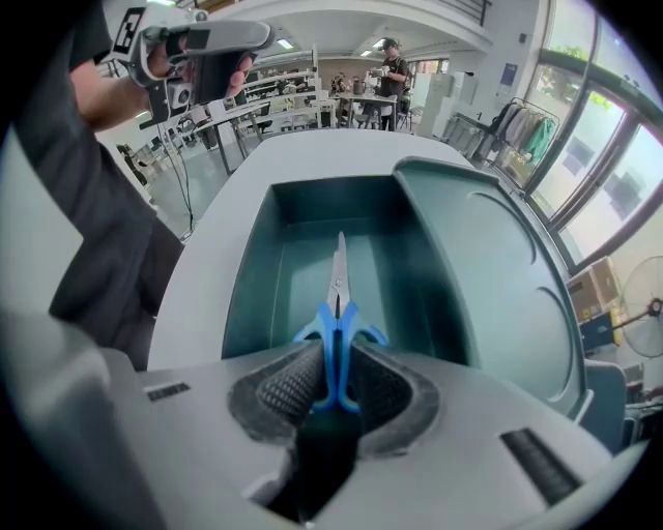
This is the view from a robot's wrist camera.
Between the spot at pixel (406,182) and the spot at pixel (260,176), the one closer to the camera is the spot at pixel (406,182).
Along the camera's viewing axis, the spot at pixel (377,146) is 323 mm out.
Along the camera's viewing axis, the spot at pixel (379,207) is 178 mm out.
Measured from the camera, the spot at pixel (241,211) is 205 mm away.
